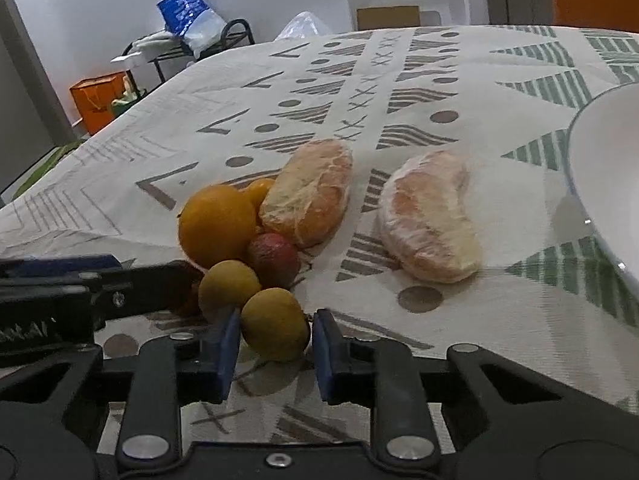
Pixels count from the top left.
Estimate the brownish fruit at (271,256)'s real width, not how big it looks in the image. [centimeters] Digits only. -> 2.0
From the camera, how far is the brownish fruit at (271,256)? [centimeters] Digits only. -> 19.1
